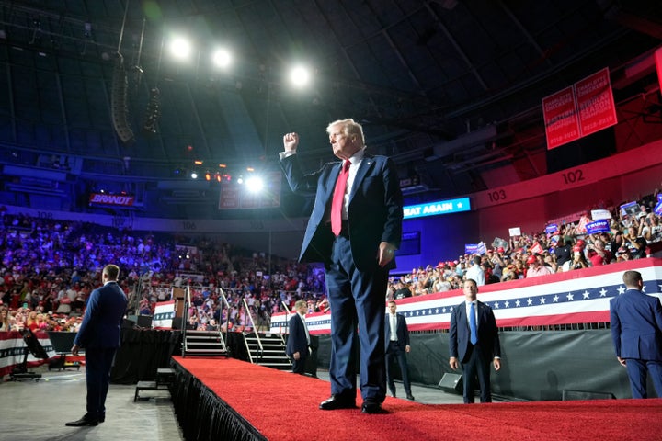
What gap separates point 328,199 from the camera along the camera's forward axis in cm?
293

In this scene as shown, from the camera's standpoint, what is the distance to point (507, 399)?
7.47 meters

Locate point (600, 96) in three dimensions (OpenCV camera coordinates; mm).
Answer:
(7897, -3619, 13414)

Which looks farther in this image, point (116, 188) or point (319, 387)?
point (116, 188)

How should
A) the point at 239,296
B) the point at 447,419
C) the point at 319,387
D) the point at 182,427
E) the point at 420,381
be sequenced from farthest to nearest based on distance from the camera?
the point at 239,296
the point at 420,381
the point at 182,427
the point at 319,387
the point at 447,419

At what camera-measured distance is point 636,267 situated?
551cm

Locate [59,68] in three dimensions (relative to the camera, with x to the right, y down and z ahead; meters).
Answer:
(-16.00, -8.96, 27.00)

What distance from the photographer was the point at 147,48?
53.1 feet

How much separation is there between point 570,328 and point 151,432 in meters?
5.72

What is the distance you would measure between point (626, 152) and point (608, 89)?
4.75 meters

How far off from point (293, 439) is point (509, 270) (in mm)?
9157

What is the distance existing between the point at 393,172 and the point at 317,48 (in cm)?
2249

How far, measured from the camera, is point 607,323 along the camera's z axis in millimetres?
5977

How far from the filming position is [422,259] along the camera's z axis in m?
24.8

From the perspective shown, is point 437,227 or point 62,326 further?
point 437,227

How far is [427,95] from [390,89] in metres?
3.61

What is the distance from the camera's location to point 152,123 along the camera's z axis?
1764 centimetres

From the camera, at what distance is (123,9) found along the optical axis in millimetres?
24469

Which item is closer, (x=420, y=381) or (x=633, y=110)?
(x=420, y=381)

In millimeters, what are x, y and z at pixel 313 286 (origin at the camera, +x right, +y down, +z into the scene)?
(-1018, 3731, 26016)

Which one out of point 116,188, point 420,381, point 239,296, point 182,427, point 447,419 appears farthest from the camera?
point 116,188

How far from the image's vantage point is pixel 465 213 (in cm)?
2366

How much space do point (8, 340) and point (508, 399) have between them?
1069 centimetres
